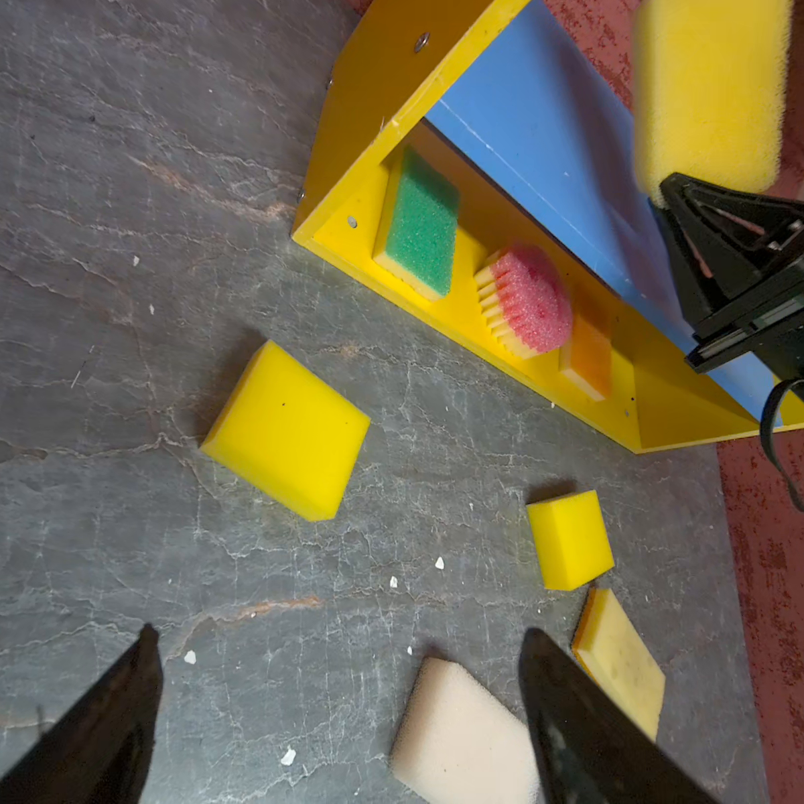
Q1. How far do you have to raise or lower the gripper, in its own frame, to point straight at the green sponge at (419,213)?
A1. Up: 4.7 cm.

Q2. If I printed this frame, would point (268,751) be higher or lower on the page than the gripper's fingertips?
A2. Lower.

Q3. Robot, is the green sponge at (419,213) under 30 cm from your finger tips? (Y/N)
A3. N.

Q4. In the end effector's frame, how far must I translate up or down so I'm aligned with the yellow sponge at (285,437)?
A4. Down: 5.0 cm.

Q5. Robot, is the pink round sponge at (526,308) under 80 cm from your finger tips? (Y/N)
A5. Y.

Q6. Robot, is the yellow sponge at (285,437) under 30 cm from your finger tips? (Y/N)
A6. Y.

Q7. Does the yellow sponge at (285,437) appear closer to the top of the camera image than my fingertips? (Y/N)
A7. Y.

